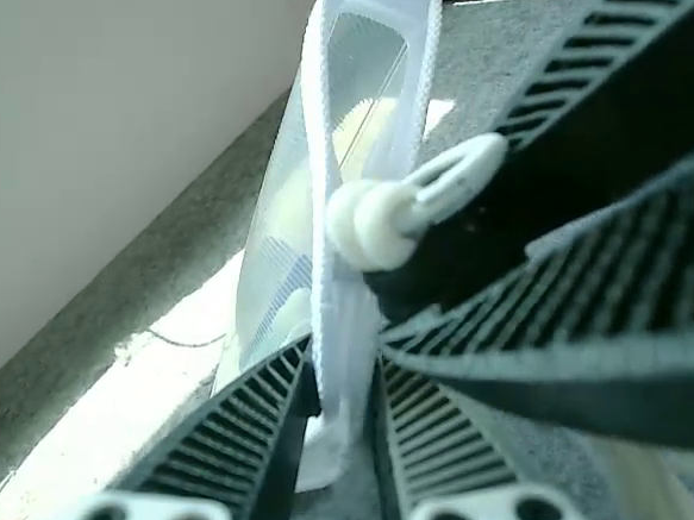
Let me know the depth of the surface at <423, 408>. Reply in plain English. Around 10.1 cm.
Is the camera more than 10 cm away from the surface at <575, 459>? yes
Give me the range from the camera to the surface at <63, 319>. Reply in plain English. The surface at <63, 319> sits about 42.9 cm away.
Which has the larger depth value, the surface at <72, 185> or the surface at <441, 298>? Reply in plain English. It would be the surface at <72, 185>.
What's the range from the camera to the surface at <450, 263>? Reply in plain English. It's 8.5 cm away.
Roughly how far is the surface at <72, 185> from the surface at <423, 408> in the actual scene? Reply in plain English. I get 40.8 cm.
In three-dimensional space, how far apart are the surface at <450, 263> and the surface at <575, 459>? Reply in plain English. That's roughly 15.0 cm.
